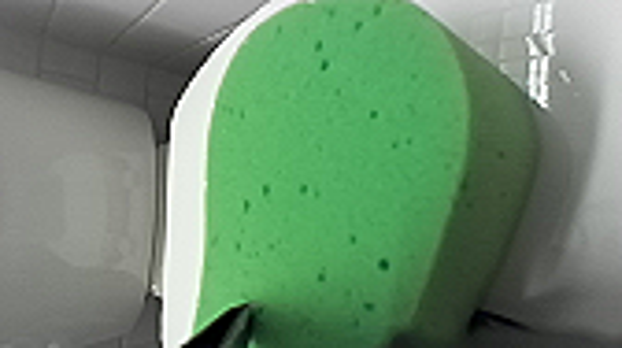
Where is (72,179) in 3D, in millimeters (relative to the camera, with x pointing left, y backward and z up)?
(254, -355, -3)

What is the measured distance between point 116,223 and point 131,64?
345 mm

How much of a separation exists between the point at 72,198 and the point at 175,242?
13.0 centimetres

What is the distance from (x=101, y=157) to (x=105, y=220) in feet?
0.245

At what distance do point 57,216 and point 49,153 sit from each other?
0.068 m

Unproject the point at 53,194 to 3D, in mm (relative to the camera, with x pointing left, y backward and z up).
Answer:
(263, -339, -18)

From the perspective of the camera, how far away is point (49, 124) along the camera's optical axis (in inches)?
13.93

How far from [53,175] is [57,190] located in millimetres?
16

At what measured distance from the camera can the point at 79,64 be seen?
0.538m

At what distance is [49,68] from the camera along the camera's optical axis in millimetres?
520

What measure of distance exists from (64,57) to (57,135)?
25.5 cm

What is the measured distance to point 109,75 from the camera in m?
0.566

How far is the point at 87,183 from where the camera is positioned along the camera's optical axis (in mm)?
365

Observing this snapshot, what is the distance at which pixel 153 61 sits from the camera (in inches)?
22.90

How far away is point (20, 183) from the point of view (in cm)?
32.1

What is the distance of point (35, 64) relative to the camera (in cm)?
51.0

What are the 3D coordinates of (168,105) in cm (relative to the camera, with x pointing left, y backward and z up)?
(26.8, -64.7, 14.3)

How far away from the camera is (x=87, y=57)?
544mm
